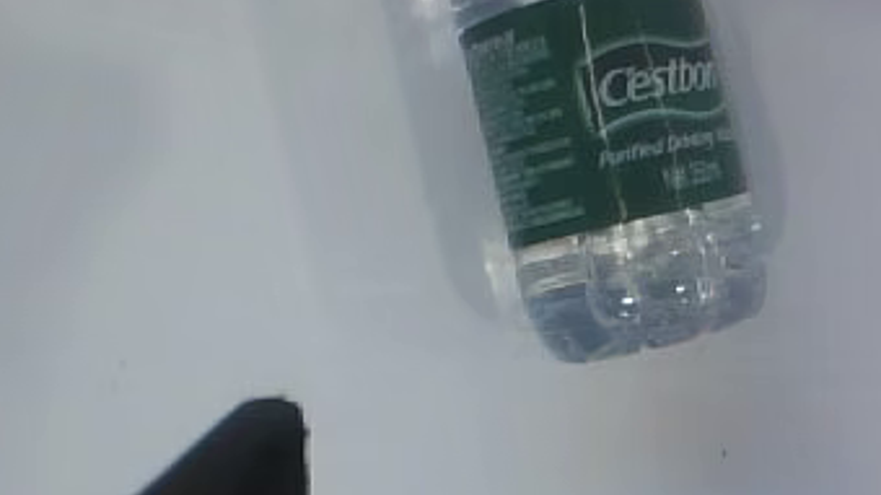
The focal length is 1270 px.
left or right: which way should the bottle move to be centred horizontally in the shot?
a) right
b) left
b
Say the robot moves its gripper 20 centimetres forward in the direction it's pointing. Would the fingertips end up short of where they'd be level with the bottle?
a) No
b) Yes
a
